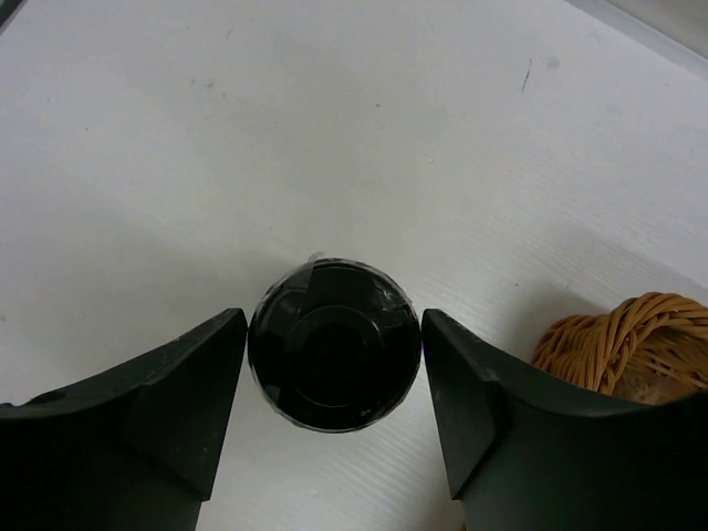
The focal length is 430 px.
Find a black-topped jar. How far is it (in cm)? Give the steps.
Position in the image: (335, 358)
Endpoints: (273, 407), (396, 284)
Size in pixels = sqrt((396 - 273)^2 + (407 - 284)^2) = 174 px
True size: about 5.7 cm
Distance from the camera = focal length * true size / size in pixels = 430 * 5.7 / 174 = 14.1 cm
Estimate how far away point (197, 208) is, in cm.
25.0
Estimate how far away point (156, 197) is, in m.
0.25
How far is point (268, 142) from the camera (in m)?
0.26
